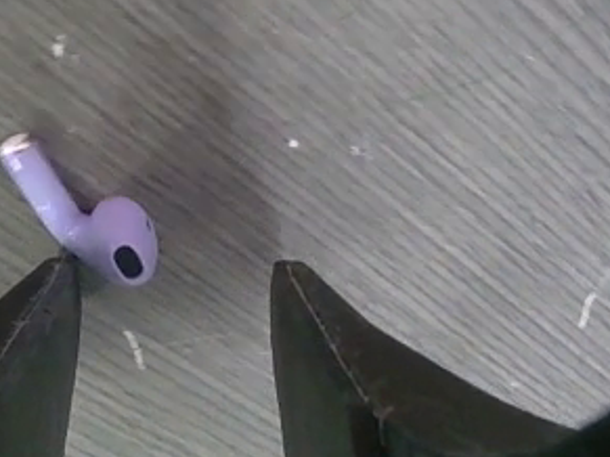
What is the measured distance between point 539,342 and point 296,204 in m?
0.066

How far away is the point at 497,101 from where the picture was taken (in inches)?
6.10

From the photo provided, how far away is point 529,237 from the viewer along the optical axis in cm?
17.1

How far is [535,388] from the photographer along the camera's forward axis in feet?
0.626

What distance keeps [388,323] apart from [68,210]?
0.228 feet

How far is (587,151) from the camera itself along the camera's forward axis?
165mm

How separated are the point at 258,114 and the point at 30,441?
6.8 centimetres

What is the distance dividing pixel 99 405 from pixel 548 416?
3.95 inches

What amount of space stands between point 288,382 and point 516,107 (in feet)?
0.224

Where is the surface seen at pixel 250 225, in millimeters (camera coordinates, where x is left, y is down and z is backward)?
(10, -1, -153)

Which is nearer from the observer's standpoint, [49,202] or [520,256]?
[49,202]

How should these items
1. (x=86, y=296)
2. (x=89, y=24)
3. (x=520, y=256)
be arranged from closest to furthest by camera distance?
(x=89, y=24), (x=86, y=296), (x=520, y=256)

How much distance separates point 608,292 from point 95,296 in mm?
107

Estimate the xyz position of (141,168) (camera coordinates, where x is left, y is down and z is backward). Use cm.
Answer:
(2.9, -1.0, -14.2)

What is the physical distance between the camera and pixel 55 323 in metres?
0.121

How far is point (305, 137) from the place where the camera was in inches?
5.81

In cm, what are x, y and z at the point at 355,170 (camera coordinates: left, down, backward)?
(-0.9, -1.1, -15.3)

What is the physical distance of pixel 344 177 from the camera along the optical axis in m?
0.153

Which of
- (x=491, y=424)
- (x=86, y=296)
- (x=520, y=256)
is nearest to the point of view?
(x=491, y=424)

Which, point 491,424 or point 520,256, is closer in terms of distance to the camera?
point 491,424

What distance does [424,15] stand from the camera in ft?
0.470

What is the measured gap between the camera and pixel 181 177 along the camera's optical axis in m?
0.144

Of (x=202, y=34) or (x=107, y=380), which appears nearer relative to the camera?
(x=202, y=34)
